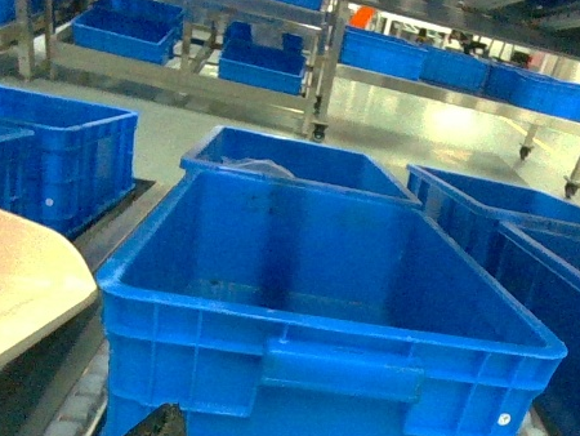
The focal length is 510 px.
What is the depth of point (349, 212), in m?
0.74
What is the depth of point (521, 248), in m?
0.72
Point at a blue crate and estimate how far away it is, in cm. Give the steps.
Location: (324, 343)
Edge pixels: (104, 326), (555, 364)
Apparent size = sqrt((555 - 104)^2 + (364 - 326)^2) = 453 px
Actual size: about 30.1 cm
Distance from the camera = focal length * actual size / apparent size = 510 * 30.1 / 453 = 33.9 cm
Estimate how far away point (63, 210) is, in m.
0.78
